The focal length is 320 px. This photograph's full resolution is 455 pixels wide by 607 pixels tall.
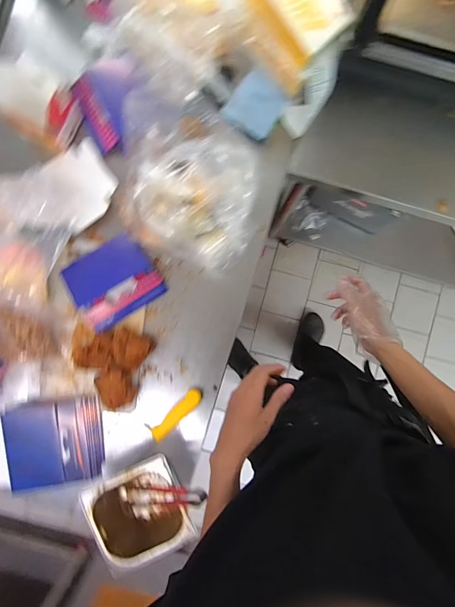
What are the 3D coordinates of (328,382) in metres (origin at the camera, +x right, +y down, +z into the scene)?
(0.201, 0.156, 0.646)

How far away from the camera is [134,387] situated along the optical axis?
708 mm

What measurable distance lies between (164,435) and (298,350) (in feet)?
3.26

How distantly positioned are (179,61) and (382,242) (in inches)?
47.15

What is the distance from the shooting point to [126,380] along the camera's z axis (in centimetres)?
68.6

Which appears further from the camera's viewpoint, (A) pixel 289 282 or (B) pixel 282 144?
(A) pixel 289 282

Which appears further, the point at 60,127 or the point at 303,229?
the point at 303,229

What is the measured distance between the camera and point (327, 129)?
32.83 inches

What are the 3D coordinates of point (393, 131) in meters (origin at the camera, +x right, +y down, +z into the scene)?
(0.416, -0.430, 0.811)

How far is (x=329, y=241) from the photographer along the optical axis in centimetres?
152.8

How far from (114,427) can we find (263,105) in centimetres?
79.5

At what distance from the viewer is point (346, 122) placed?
0.82 m

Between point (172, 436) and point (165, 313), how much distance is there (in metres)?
0.27

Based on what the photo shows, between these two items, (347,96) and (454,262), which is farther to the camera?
(454,262)

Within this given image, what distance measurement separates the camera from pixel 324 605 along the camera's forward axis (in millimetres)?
317

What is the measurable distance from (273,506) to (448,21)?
0.88 m

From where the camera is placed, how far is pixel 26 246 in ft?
2.02

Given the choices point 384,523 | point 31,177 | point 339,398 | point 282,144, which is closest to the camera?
point 384,523

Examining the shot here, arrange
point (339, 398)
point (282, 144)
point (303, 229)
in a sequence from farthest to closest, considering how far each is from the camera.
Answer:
point (303, 229)
point (282, 144)
point (339, 398)

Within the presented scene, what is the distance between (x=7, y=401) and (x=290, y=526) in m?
0.66

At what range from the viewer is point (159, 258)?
0.72 m

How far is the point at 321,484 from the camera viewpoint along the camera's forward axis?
1.183 feet

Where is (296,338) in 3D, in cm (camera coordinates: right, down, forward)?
(33.6, 16.9, 157.6)
